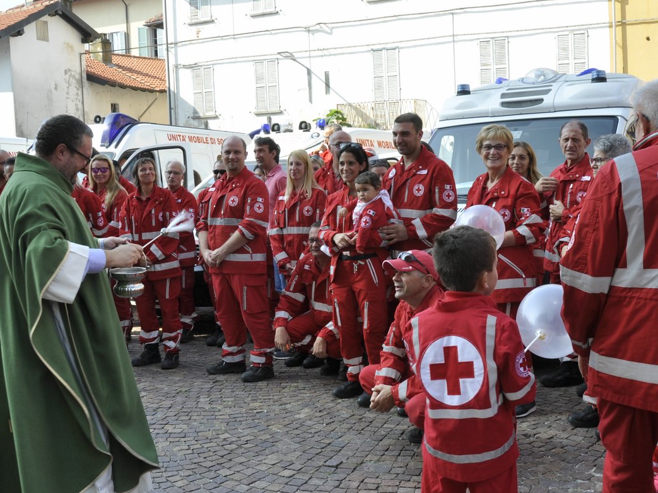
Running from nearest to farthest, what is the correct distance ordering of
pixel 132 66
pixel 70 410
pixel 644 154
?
pixel 644 154 < pixel 70 410 < pixel 132 66

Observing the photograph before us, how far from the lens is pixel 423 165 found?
6518 millimetres

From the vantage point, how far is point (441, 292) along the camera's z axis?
5.14 m

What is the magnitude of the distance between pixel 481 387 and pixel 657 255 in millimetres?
867

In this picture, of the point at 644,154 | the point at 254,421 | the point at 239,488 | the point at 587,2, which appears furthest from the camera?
the point at 587,2

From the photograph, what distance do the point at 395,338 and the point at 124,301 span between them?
5.59 metres

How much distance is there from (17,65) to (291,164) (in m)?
24.6

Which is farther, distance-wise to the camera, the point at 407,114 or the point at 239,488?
the point at 407,114

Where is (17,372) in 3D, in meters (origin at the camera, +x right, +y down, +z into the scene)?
(-1.57, 0.63, 3.98)

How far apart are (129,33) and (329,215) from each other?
32898mm

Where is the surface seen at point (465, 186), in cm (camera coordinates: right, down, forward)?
(147, -65, 821)

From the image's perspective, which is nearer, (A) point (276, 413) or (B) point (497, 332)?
(B) point (497, 332)

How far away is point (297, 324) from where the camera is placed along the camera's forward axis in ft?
24.9

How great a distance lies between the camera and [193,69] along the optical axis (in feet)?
97.7

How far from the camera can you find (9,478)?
4.19 meters

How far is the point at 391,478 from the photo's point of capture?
15.6ft

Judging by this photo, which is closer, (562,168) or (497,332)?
(497,332)

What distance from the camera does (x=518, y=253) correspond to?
6.19 metres

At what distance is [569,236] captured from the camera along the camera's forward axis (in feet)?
19.4

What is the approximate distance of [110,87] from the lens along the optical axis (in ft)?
105

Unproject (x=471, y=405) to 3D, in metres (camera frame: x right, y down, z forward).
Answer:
(0.58, 0.64, 3.09)

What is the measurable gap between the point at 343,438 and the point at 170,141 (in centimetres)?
1016

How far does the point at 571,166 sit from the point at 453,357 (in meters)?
3.90
